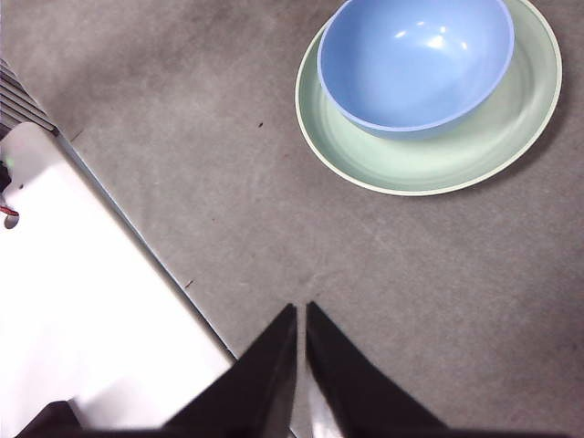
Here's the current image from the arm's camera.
Work out which of the spot at (x=90, y=213) and the spot at (x=270, y=365) is closer to the camera. -> the spot at (x=270, y=365)
Which is nearest the camera out of the spot at (x=81, y=314) and the spot at (x=91, y=80)? -> the spot at (x=81, y=314)
Camera-to-white panel at pixel (x=83, y=311) range? [mm] Roughly is fine. Don't use digits. -> three hundred seventy-one millimetres
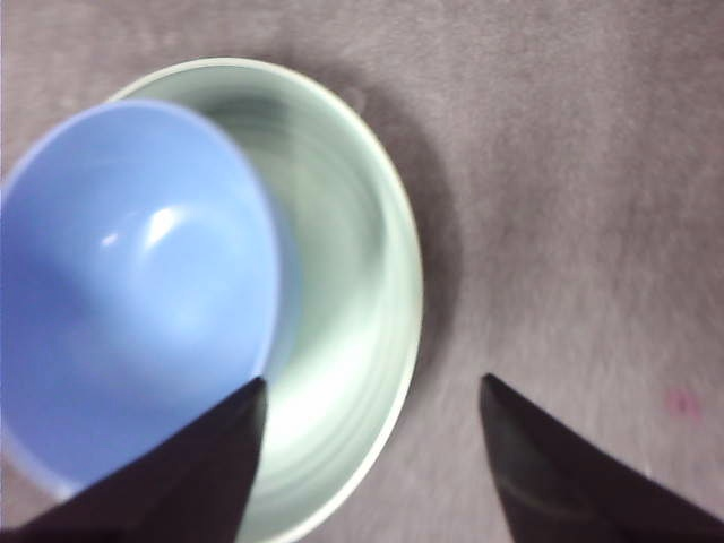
Work out which of the spot at (x=463, y=480) and the bowl at pixel (x=126, y=284) is closer to the camera. -> the spot at (x=463, y=480)
Which is nearest the camera out of the spot at (x=154, y=522) and the spot at (x=652, y=85)? -> the spot at (x=154, y=522)
Camera-to-spot at (x=209, y=223) range? [mm] Roughly is fine. Don't use digits. -> two hundred thirty-four millimetres
